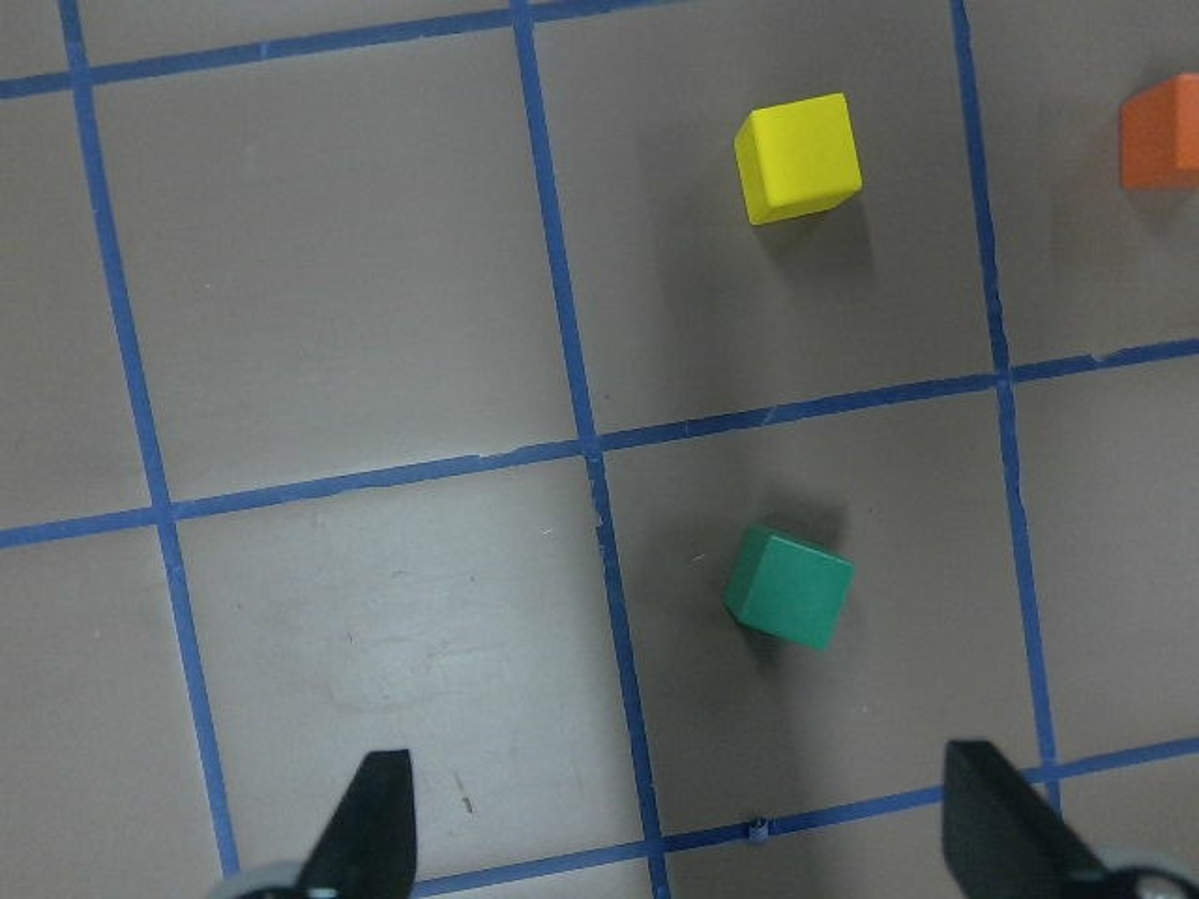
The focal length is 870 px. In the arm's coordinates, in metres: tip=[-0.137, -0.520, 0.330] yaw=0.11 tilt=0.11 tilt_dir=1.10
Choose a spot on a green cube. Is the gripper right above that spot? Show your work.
Green cube: at (787, 585)
Spot straight below the gripper: (596, 544)
Offset right in the image ≈ 0.097 m
Offset up in the image ≈ -0.018 m
Image right, in the arm's axes = (cos(yaw), sin(yaw)) = (cos(0.11), sin(0.11)) = (0.994, 0.110)
Image up, in the arm's axes = (-sin(yaw), cos(yaw)) = (-0.110, 0.994)
Move = offset right × image right + offset up × image up = 0.097 × (0.994, 0.110) + (-0.018) × (-0.110, 0.994) = (0.098, -0.007) m
New position = tip + move = (-0.137, -0.520) + (0.098, -0.007) = (-0.039, -0.527) m
Distance to move = √(0.098² + (-0.007)²) = 0.098 m
Lined up (within 0.02 m)? 0.098 ≥ 0.02, so no
